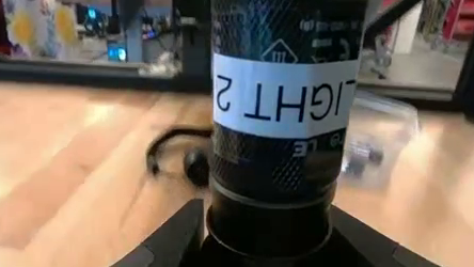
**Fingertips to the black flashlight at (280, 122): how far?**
2 inches.

